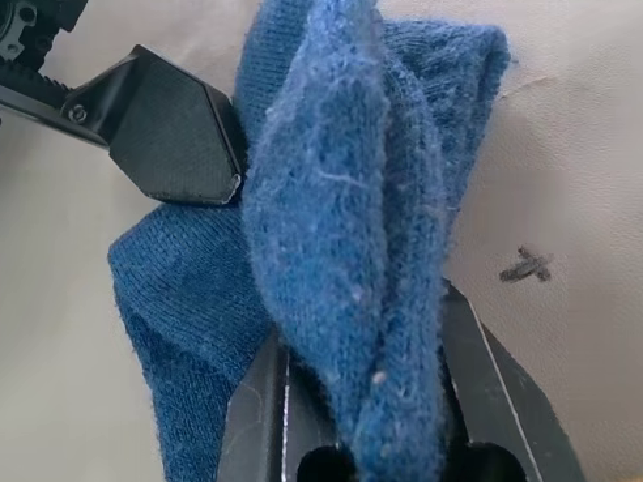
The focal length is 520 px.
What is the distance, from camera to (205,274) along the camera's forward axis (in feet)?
0.345

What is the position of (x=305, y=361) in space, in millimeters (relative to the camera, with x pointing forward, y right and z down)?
(67, -2, 16)

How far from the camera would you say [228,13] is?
0.486ft

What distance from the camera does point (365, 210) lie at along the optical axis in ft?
0.211

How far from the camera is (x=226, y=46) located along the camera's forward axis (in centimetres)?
14.5

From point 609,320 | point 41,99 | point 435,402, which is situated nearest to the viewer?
point 435,402

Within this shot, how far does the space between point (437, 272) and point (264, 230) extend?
24mm

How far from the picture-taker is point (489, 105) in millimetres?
98

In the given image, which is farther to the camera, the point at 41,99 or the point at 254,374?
the point at 41,99

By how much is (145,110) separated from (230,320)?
58 millimetres

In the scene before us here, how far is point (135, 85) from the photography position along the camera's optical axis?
0.414 ft

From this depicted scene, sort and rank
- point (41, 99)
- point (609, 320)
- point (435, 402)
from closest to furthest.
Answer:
1. point (435, 402)
2. point (609, 320)
3. point (41, 99)

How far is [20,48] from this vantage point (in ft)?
0.402

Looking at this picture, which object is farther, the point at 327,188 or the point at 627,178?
the point at 627,178

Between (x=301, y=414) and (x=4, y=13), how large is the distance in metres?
0.116

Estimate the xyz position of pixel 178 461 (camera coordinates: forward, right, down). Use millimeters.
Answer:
(94, -26, 41)

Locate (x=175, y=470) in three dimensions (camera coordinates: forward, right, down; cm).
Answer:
(9.5, -2.7, 4.3)

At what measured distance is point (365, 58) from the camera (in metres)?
0.068

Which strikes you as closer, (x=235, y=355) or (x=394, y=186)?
(x=394, y=186)

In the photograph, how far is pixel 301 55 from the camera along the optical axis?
0.075 m

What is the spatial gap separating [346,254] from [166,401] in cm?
5.6

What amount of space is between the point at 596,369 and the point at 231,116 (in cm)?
8.5
